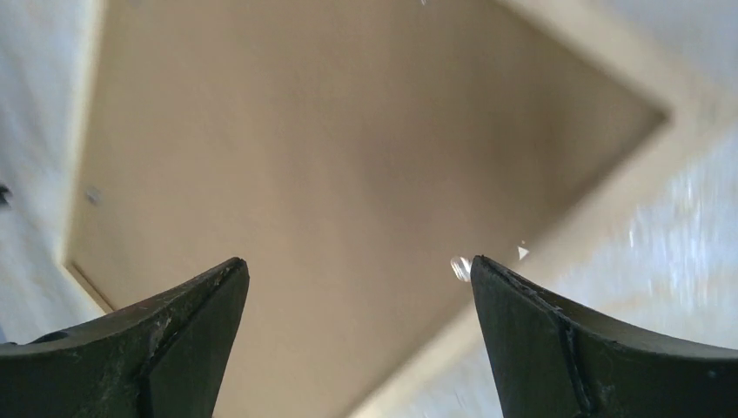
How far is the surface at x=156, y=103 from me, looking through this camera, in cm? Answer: 28.6
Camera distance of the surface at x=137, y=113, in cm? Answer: 29.8
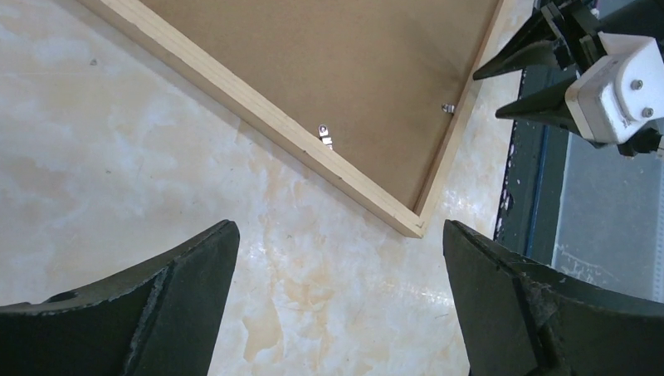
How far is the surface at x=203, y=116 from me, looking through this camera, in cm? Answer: 24.1
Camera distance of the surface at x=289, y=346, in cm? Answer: 26.7
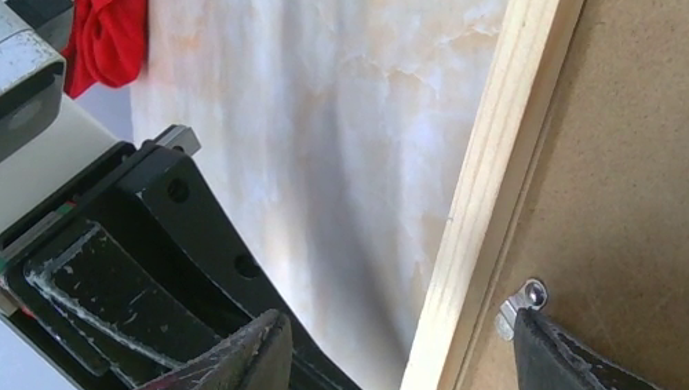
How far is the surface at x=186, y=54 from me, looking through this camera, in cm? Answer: 41.7
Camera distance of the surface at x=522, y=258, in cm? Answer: 14.6
